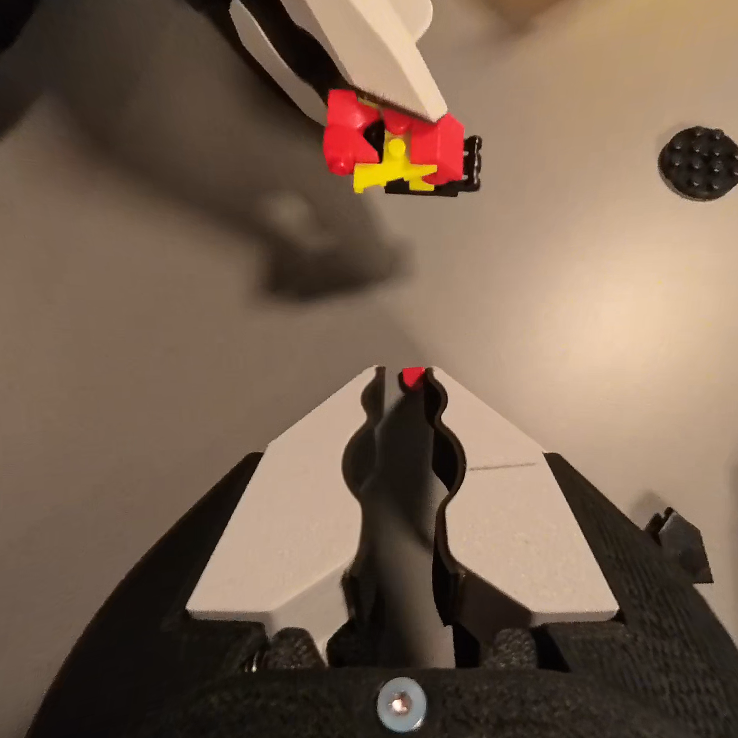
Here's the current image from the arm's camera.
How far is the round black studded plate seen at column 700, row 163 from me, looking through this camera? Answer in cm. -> I'd say 16.8 cm.
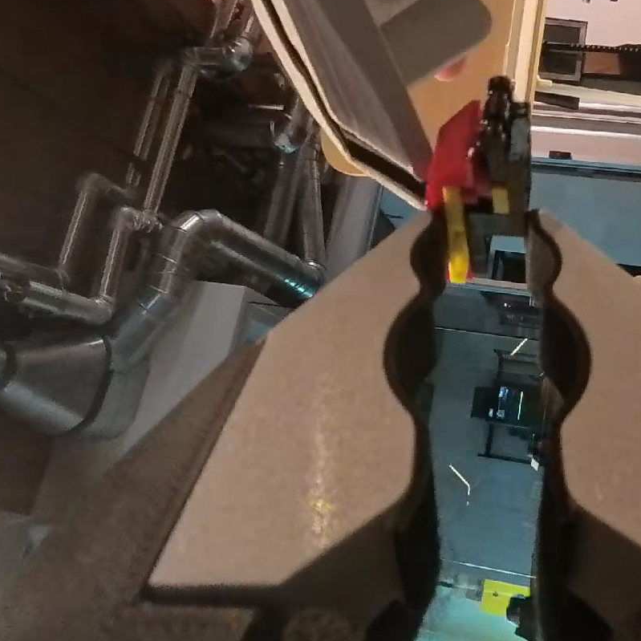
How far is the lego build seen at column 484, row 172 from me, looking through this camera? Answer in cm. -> I'd say 11.8 cm.
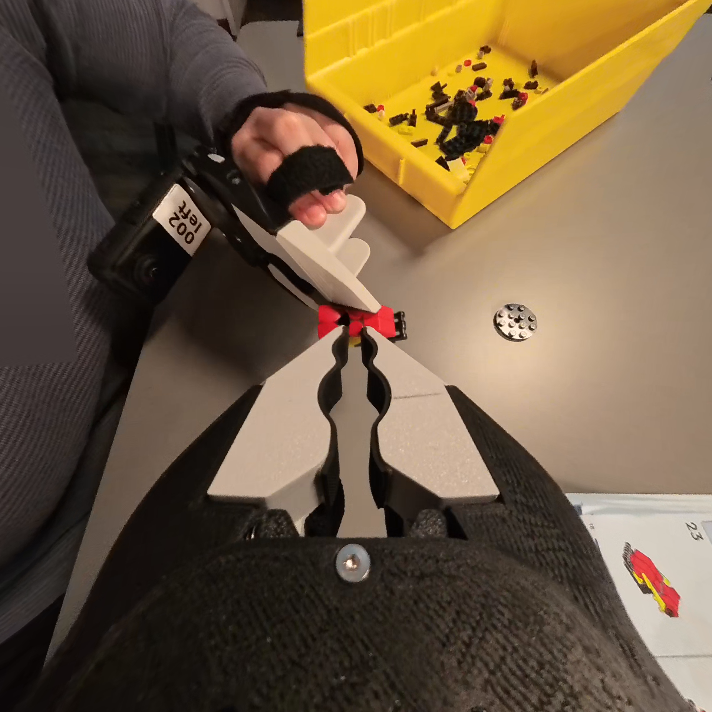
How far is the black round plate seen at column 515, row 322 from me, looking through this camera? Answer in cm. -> I'd say 23.9 cm.
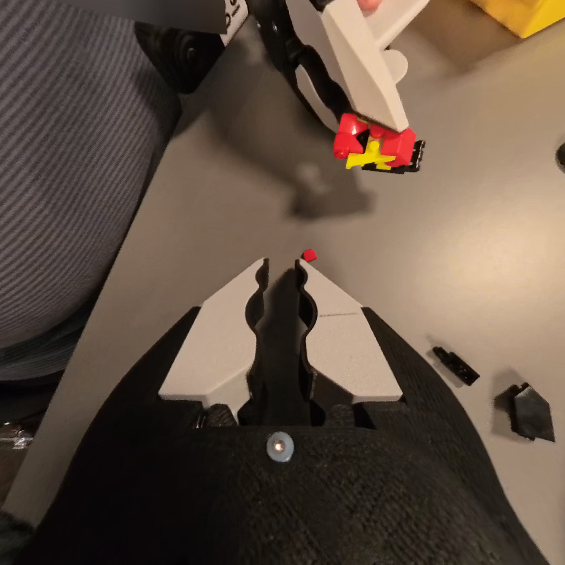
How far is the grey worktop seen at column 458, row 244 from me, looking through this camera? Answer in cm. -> I'd say 14.4 cm.
